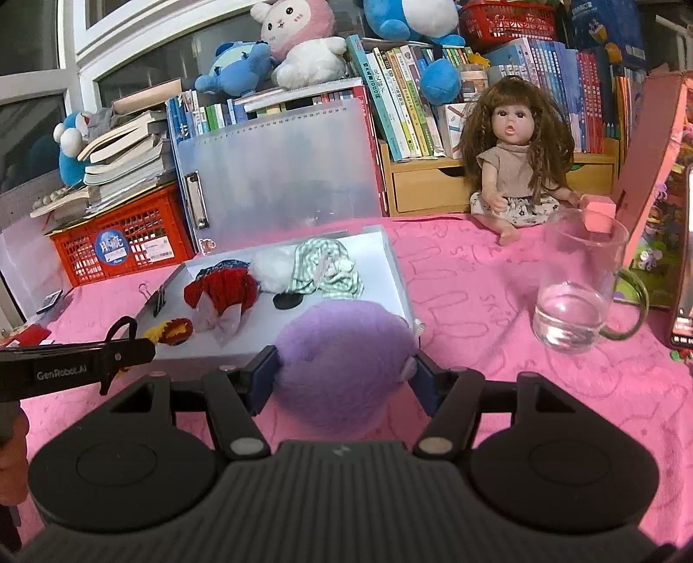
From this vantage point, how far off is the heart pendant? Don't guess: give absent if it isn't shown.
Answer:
absent
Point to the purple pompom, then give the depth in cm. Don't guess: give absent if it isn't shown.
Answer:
342,360, 12.2 centimeters
